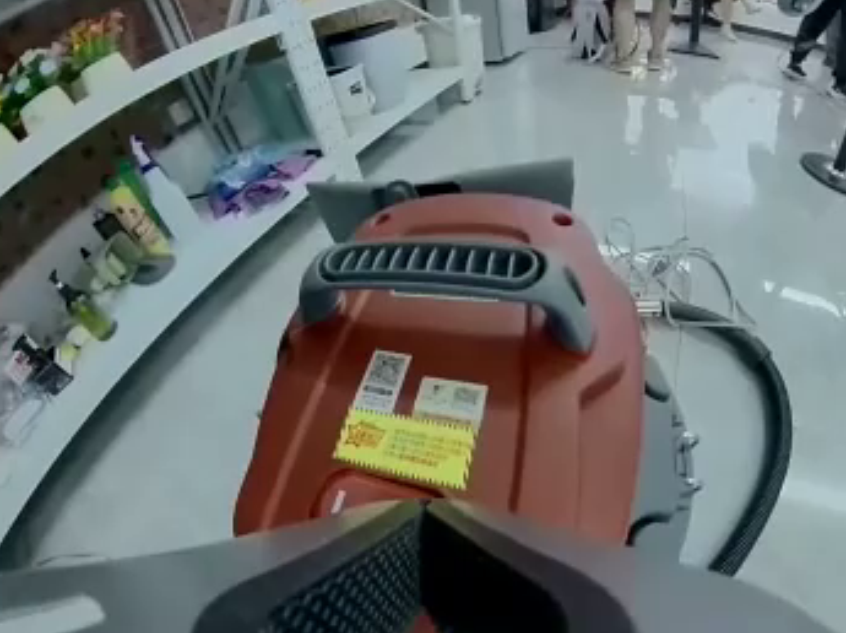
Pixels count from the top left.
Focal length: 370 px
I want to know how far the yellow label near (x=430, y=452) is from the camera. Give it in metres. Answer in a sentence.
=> Seen from the camera, the yellow label near (x=430, y=452) lies at a depth of 0.146 metres.
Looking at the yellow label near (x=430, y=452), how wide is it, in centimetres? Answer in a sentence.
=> The real width of the yellow label near (x=430, y=452) is roughly 2.5 centimetres.
